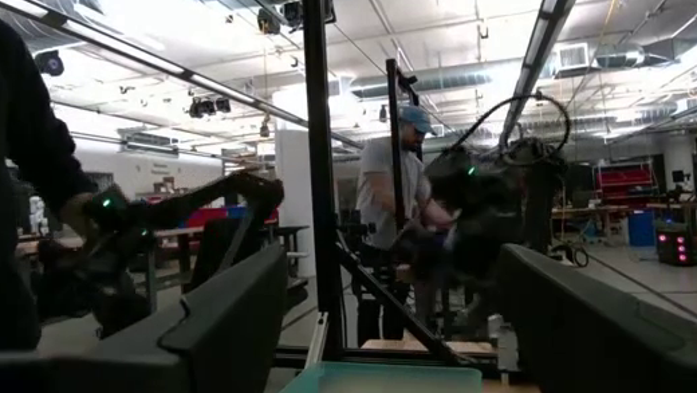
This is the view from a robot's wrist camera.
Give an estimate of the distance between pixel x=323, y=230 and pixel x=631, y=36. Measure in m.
The estimated distance from pixel x=631, y=36 to pixel x=323, y=230 is 5.36m.
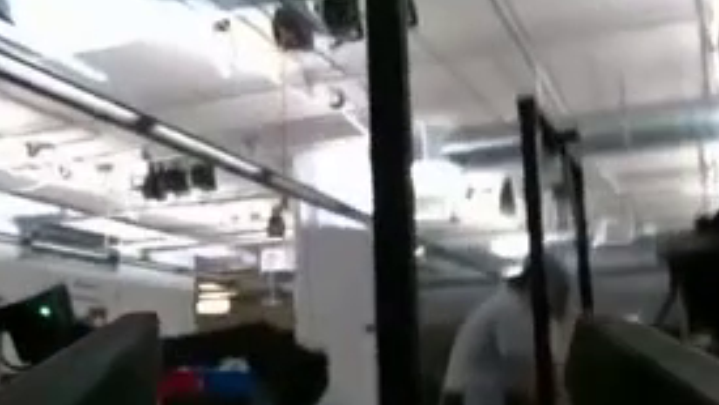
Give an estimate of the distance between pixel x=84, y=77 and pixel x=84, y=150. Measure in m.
The estimated distance from pixel x=84, y=150 to pixel x=84, y=77 is 1.90m.
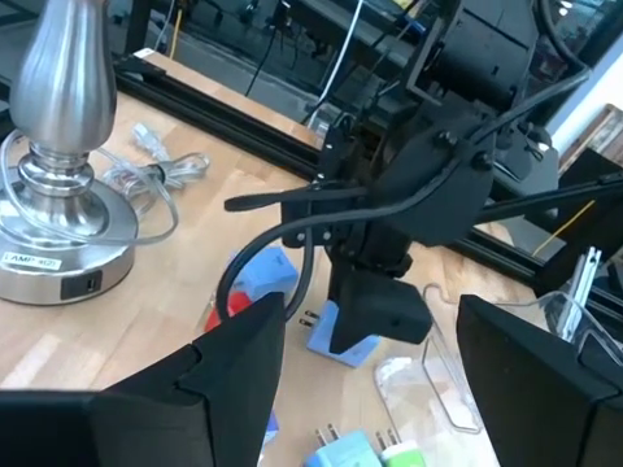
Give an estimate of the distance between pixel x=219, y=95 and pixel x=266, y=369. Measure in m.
The estimated distance from pixel x=266, y=369 to pixel x=219, y=95 is 0.67m.
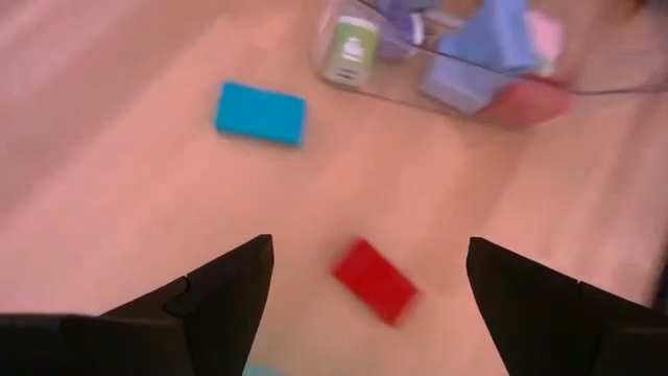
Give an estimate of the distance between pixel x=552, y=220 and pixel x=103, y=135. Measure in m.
The estimated distance from pixel x=103, y=135 to pixel x=552, y=220 is 0.38m.
